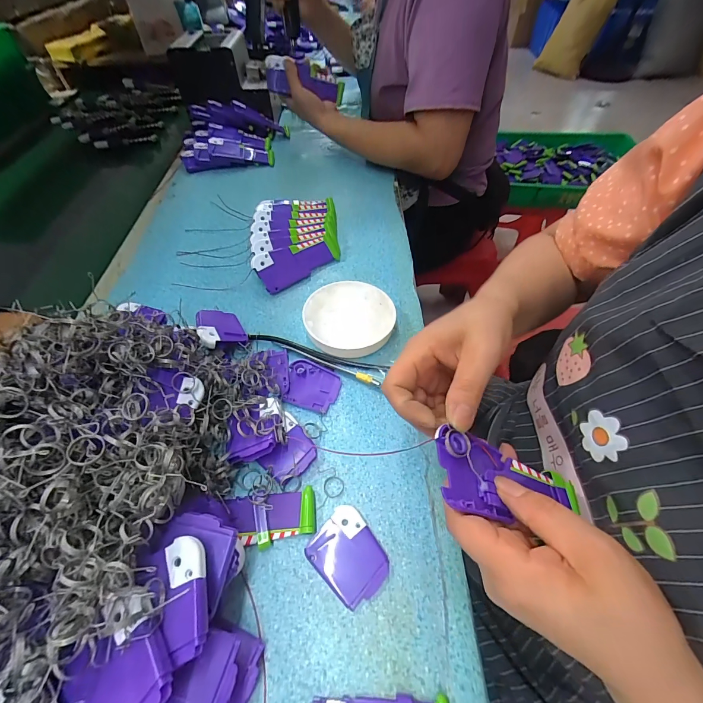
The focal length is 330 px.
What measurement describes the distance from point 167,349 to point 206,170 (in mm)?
495

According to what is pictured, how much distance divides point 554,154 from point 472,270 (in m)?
0.590

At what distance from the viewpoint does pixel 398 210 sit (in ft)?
1.846

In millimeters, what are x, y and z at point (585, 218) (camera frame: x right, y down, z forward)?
(218, -124, 311)

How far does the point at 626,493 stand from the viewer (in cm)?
21.2

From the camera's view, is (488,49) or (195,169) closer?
(488,49)

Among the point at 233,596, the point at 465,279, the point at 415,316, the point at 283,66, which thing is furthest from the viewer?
the point at 465,279

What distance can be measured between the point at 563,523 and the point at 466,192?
2.267 ft

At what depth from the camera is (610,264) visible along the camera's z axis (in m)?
0.299

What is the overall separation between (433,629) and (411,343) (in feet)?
0.689

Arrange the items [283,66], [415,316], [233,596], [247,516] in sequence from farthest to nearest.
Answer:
1. [283,66]
2. [415,316]
3. [247,516]
4. [233,596]

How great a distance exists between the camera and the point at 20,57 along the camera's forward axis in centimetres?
76.7

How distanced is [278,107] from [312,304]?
579 mm

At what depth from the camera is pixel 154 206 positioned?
0.586 metres

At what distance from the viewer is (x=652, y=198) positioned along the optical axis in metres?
0.250

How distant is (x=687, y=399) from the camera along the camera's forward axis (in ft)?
0.600

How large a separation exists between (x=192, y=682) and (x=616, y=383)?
31.9 centimetres

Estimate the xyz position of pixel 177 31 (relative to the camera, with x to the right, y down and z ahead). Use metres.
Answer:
(-0.520, -0.954, 0.997)

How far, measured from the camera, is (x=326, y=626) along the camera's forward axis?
24.7 cm

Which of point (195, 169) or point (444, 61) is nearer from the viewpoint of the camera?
point (444, 61)

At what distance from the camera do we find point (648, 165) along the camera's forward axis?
0.248 meters

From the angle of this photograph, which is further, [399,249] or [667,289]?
[399,249]

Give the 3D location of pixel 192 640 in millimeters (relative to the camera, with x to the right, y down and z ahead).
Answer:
(-90, 163, 188)
